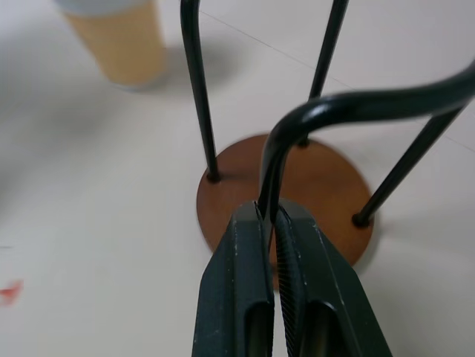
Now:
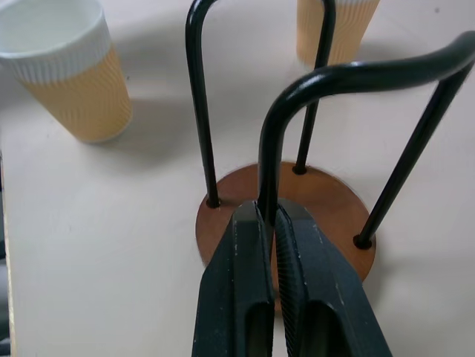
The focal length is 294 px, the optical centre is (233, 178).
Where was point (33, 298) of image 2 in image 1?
out of view
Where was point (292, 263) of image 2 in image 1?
on the gripper
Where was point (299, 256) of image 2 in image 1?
on the gripper
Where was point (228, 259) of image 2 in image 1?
on the gripper
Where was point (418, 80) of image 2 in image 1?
on the gripper
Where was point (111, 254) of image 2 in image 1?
out of view
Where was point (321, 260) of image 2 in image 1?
on the gripper
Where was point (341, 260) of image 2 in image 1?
on the gripper
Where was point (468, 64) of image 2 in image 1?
on the gripper
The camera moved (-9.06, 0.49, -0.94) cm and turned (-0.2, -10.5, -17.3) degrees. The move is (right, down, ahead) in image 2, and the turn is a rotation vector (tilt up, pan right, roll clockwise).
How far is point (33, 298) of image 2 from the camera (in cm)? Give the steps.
In image 1: out of view, so can't triangulate
Estimated depth ≈ 17.8 cm
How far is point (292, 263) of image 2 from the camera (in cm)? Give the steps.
In image 1: it moves with the camera, so can't triangulate
Estimated depth ≈ 6.7 cm
